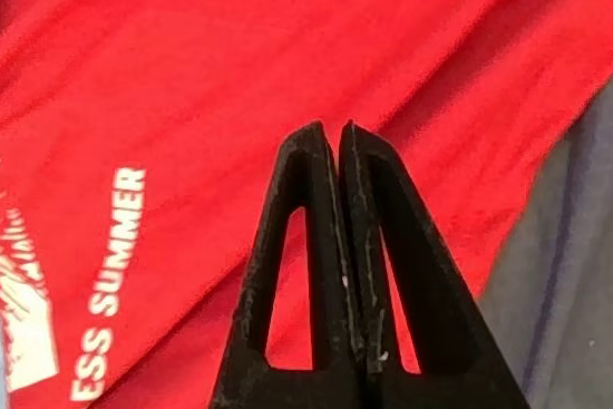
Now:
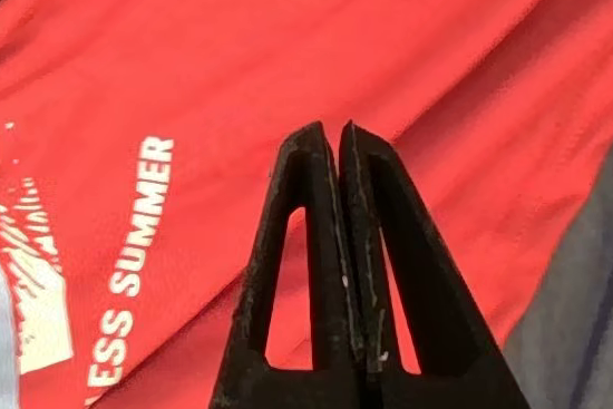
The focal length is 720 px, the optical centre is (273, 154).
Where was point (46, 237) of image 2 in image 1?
[30, 264]
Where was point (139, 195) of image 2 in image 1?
[115, 222]
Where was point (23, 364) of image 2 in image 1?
[12, 383]
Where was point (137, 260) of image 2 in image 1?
[114, 282]
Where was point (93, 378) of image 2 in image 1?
[76, 393]
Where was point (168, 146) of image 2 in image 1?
[140, 176]
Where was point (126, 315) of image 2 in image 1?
[105, 334]
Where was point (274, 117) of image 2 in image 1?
[236, 145]
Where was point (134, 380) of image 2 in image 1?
[114, 394]
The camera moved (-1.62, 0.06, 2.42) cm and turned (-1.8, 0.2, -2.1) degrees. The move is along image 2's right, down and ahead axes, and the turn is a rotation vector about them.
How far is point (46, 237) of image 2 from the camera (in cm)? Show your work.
In image 1: (30, 264)
Lens distortion: small
With the camera's turn undone = (30, 264) rotated by (1.8, -0.2, 2.1) degrees = (25, 232)
Disparity in x = 25 − 46 = -21 px
Pixels from centre = 25 − 273 = -248 px
Depth = (focal length × move right − pixels from centre × move ahead) / disparity = (720 × (-1.62) − (-248) × 2.42) / (-21) = (-1166.4 − (-600.16)) / (-21) = -566.24 / (-21) = 27.0 cm
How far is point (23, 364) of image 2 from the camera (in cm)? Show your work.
In image 1: (12, 383)
Lens distortion: small
With the camera's turn undone = (12, 383) rotated by (1.8, -0.2, 2.1) degrees = (4, 349)
Disparity in x = 4 − 23 = -19 px
Pixels from centre = 4 − 273 = -269 px
Depth = (focal length × move right − pixels from centre × move ahead) / disparity = (720 × (-1.62) − (-269) × 2.42) / (-19) = (-1166.4 − (-650.98)) / (-19) = -515.42 / (-19) = 27.1 cm
